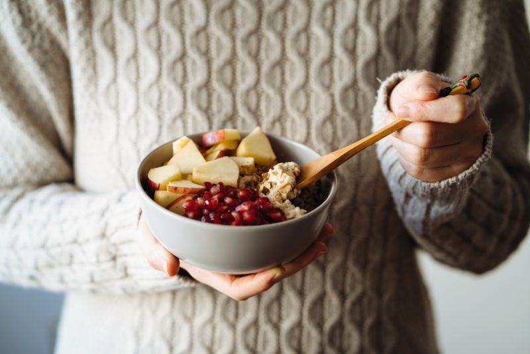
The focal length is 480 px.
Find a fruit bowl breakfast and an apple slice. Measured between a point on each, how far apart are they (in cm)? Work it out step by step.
Fruit bowl breakfast: pixel (233, 199), depth ≈ 35.8 cm
Apple slice: pixel (217, 172), depth ≈ 38.3 cm
Difference across the image ≈ 2.5 cm
Depth difference = 38.3 - 35.8 = 2.5 cm
Distance = sqrt(difference across the image^2 + depth difference^2) = sqrt(2.5^2 + 2.5^2) = 3.5 cm
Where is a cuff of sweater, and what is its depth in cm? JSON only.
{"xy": [401, 176], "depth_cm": 46.0}
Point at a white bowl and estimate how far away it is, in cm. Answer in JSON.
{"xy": [229, 237], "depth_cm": 33.2}
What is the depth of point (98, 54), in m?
0.523
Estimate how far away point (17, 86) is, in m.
0.529
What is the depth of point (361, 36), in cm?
52.5
